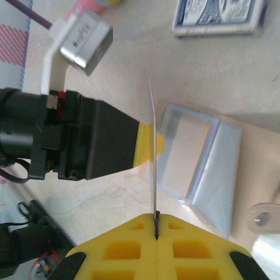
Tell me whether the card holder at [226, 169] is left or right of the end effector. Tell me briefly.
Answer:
From what I can see, right.
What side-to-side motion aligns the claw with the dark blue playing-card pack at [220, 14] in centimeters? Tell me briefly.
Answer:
Best guess: 5.9 cm right.
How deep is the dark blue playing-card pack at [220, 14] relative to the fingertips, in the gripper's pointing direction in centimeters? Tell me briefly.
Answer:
About 16.8 cm along the axis.
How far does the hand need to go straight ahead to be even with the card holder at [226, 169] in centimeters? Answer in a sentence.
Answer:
It's 11.3 cm.
